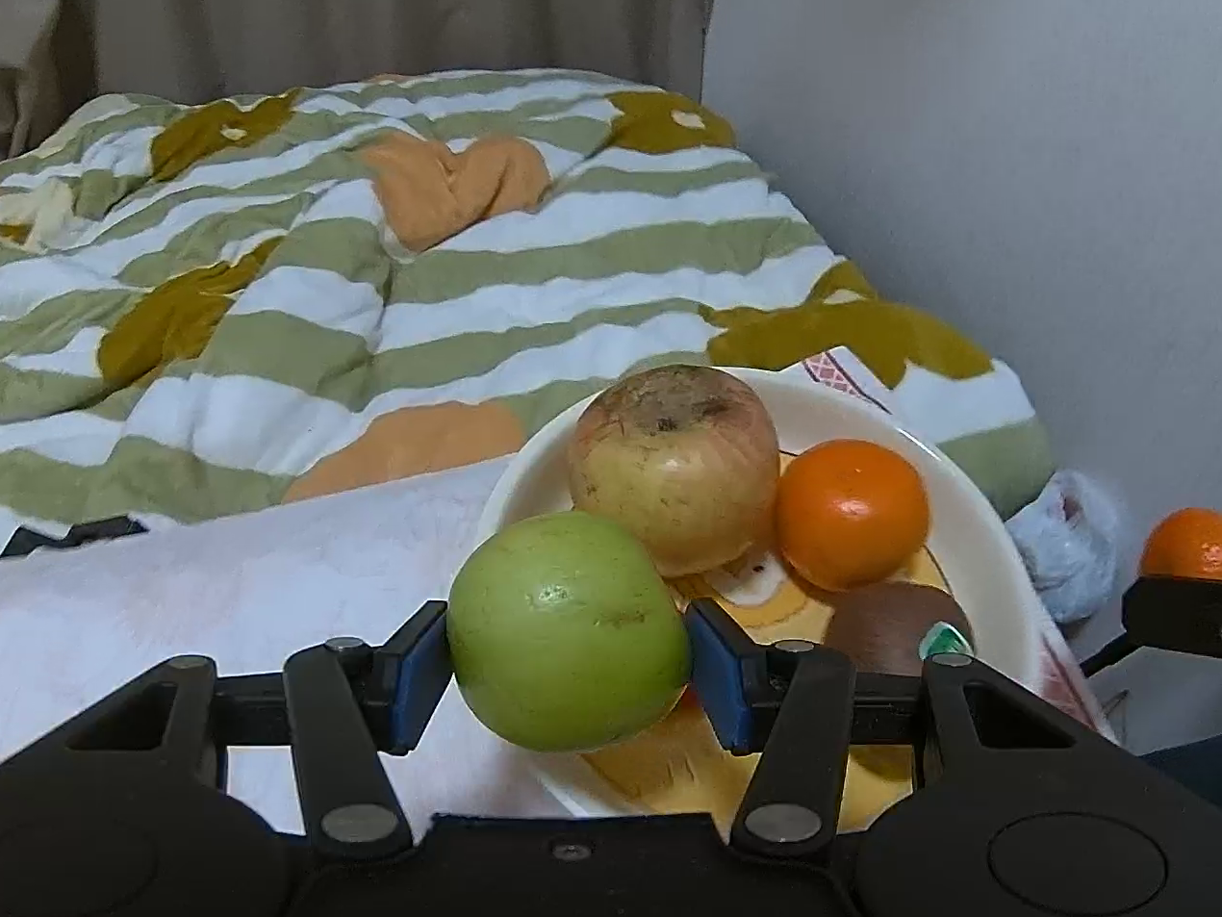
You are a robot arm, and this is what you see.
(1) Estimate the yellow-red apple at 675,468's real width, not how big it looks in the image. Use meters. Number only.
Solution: 0.068
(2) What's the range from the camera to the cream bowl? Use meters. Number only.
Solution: 0.239
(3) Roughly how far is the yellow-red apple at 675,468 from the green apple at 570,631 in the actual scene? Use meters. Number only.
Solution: 0.100
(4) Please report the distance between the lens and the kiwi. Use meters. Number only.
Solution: 0.198
